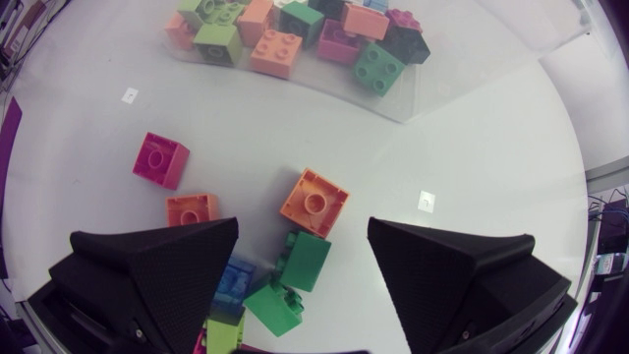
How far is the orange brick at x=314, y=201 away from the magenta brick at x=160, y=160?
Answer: 0.110m
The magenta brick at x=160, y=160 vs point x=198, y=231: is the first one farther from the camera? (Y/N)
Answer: Y
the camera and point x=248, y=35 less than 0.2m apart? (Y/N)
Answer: Y
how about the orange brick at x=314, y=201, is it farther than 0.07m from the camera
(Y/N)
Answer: Y
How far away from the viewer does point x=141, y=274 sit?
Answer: 0.036m
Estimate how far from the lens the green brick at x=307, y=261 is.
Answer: 0.114m
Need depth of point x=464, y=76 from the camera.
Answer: 0.088m
